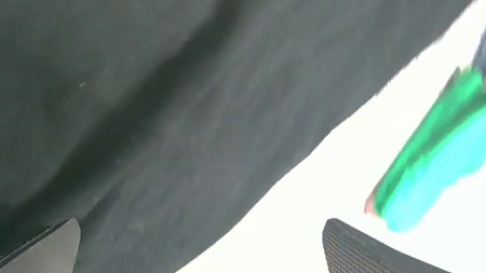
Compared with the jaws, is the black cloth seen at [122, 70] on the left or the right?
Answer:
Left, as far as I can tell.
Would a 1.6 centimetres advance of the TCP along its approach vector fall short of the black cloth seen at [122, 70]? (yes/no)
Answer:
yes
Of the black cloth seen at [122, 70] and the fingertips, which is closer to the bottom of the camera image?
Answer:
The fingertips are closer to the bottom edge than the black cloth seen at [122, 70].
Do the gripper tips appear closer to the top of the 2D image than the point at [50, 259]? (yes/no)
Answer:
Yes.
